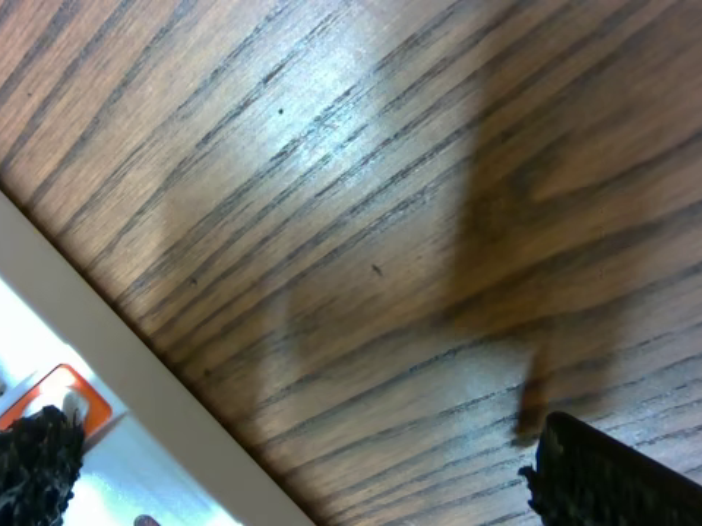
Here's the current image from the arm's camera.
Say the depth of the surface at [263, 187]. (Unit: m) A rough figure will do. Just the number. 0.10
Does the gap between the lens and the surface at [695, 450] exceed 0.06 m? yes
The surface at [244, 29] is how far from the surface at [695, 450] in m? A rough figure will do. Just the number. 0.12
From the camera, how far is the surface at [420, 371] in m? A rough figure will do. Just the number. 0.11
